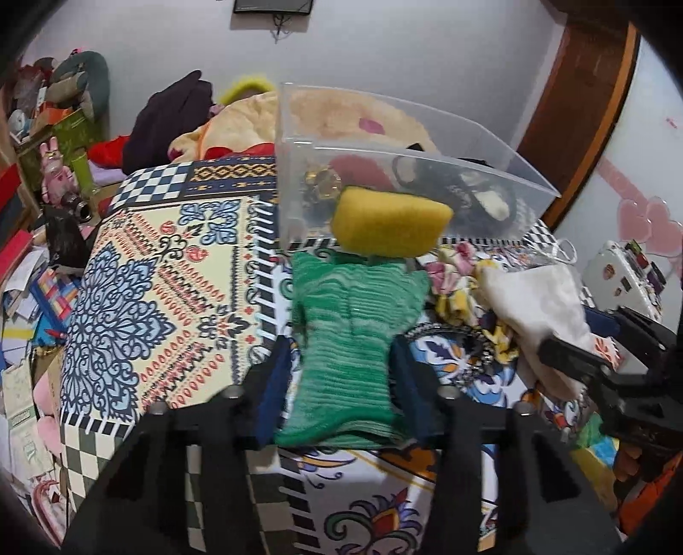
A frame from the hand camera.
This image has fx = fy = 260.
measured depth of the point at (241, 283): 14.8cm.
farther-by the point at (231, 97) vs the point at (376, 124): 86.1cm.
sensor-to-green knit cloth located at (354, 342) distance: 11.0cm.
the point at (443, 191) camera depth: 16.1cm.
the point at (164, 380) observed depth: 10.2cm.
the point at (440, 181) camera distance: 15.2cm.
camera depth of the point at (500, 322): 12.8cm.
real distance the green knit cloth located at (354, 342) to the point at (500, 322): 8.6cm.
